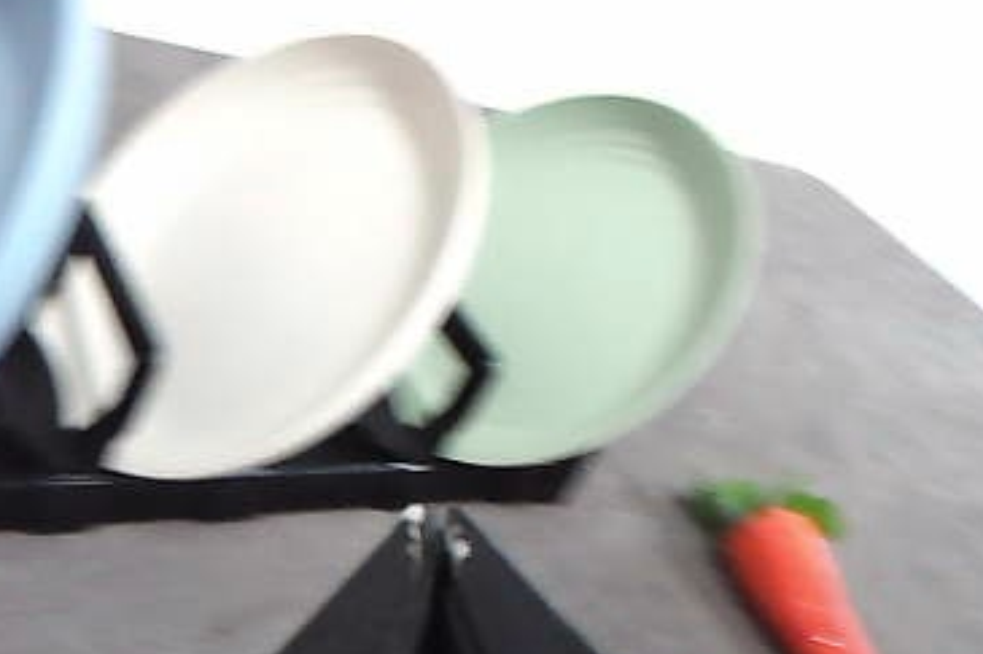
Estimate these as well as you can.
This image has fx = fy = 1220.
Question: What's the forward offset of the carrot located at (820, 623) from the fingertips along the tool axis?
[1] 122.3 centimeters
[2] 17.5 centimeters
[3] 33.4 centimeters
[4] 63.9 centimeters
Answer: 3

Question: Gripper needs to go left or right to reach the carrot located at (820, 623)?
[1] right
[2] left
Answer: 1

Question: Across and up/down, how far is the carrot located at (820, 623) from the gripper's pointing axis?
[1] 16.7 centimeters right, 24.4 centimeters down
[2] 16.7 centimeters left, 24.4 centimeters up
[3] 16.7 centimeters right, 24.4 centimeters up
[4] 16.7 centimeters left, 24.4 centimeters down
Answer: 1

